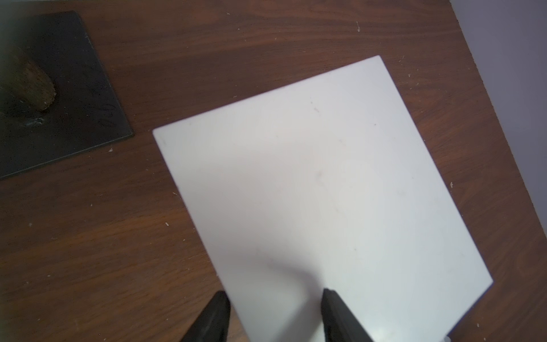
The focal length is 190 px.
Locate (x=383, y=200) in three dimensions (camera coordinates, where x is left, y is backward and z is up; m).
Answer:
(-0.066, -0.114, -0.009)

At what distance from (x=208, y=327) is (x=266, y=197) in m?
0.05

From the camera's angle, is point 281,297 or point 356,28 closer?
point 281,297

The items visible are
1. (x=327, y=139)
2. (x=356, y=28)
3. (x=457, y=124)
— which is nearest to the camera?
(x=327, y=139)

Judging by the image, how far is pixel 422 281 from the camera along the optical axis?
0.11 metres

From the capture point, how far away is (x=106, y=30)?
0.22 meters

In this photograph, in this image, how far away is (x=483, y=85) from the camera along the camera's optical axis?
0.45 meters

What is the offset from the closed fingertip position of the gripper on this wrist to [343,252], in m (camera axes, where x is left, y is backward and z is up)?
(-0.037, -0.005, 0.016)

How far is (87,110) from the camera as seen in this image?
202 millimetres

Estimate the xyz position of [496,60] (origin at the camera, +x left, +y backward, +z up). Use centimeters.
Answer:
(-51.0, -43.8, 26.4)

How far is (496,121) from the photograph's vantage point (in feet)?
1.45

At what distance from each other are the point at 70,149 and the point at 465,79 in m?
0.71

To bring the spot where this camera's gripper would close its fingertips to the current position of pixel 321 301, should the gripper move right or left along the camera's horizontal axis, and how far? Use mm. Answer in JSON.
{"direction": "right", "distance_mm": 23}

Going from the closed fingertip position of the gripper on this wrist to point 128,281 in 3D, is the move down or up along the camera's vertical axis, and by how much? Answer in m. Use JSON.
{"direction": "down", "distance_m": 0.041}

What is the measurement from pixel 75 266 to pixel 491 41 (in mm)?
825

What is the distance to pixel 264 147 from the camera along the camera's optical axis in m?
0.10

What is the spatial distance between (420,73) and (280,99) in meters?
0.44

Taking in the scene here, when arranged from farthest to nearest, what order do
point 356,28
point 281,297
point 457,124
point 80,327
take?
point 457,124 > point 356,28 > point 80,327 > point 281,297

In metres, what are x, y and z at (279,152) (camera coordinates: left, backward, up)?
(-0.003, -0.100, 0.015)

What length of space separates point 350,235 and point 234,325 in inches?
7.23

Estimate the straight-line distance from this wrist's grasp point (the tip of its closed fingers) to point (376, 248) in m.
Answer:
0.06

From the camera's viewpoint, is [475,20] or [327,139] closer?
[327,139]

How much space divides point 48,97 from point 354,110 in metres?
0.28

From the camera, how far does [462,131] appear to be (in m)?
0.40

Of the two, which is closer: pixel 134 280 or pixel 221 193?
pixel 221 193

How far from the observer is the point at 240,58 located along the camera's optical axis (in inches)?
10.57

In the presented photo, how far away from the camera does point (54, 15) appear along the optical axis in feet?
0.68
